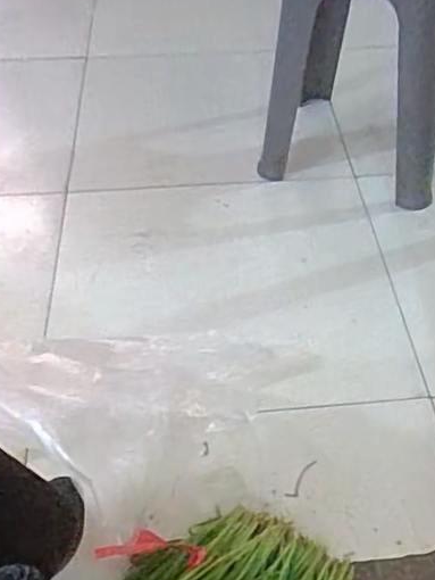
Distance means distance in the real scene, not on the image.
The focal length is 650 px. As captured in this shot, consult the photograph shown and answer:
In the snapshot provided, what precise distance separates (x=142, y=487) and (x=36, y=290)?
56.3cm

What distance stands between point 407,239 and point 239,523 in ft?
2.516

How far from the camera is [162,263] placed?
122.9cm

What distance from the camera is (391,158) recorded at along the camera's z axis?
1.397 metres

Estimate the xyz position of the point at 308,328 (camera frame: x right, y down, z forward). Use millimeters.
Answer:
(150, 63, 1070)

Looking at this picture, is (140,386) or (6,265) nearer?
(140,386)

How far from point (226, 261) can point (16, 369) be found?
47.6 centimetres

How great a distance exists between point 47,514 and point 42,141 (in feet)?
3.614

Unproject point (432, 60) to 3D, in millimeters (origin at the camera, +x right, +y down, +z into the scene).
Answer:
(420, -442, 1298)

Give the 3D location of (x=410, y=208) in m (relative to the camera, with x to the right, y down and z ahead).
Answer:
(0.397, -0.166, 1.339)

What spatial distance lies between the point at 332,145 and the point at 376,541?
101.0 cm

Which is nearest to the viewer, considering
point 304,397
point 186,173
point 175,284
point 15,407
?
point 15,407

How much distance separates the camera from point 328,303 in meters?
1.126

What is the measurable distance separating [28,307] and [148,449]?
539mm

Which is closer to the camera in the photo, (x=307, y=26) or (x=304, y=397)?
(x=304, y=397)

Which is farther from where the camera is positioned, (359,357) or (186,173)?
(186,173)

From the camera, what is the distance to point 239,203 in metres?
1.333

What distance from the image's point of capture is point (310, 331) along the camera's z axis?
3.495ft

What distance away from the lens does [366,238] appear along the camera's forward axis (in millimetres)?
1246

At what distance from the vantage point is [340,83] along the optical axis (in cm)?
183.0

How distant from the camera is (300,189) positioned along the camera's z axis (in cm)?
137.7

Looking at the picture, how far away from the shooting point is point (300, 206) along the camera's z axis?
1330mm

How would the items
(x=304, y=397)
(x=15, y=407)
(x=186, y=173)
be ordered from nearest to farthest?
(x=15, y=407)
(x=304, y=397)
(x=186, y=173)
